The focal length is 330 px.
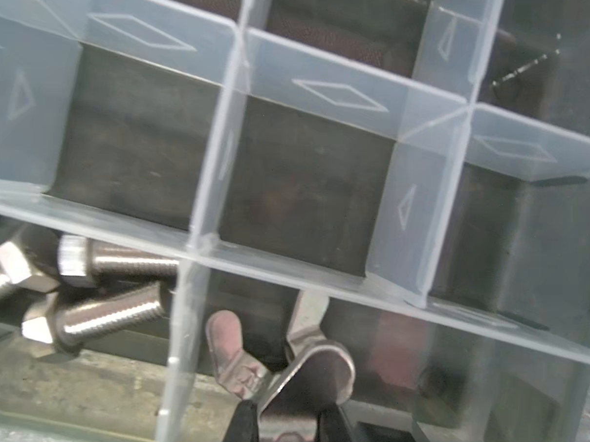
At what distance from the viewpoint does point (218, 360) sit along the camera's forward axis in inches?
5.38

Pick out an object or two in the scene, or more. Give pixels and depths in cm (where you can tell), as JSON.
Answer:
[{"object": "silver wing nut", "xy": [307, 379]}, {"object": "silver screws", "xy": [97, 306], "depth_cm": 12.7}, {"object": "clear divider", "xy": [182, 311]}]

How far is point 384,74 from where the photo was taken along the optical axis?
101mm

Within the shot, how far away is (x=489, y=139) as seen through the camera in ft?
0.422

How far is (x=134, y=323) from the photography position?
0.130m

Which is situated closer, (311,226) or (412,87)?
(412,87)

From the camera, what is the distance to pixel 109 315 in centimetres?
12.7

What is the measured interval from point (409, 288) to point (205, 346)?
0.096 meters

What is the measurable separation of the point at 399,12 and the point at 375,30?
15 mm

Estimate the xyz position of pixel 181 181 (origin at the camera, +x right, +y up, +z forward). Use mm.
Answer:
(-52, 16, 149)

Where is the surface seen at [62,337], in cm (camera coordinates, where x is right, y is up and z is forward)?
(-9.0, -4.2, 12.4)

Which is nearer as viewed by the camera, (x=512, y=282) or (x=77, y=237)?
(x=77, y=237)

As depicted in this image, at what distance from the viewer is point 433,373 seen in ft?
0.536

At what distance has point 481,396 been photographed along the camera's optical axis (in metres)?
0.160

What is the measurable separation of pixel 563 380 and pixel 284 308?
114 mm

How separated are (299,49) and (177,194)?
83 millimetres

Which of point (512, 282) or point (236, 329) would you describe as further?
point (512, 282)

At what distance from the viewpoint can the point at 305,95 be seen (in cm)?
13.4
